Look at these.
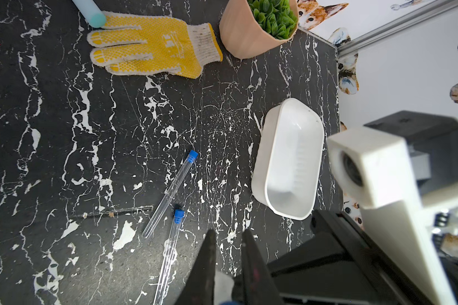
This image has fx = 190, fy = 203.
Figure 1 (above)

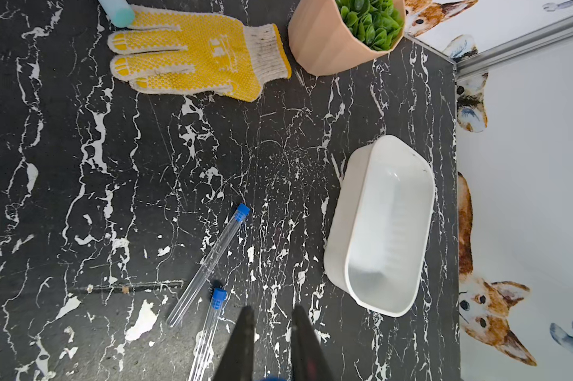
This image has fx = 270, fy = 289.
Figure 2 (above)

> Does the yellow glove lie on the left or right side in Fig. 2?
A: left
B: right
A
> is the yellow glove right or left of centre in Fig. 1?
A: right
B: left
B
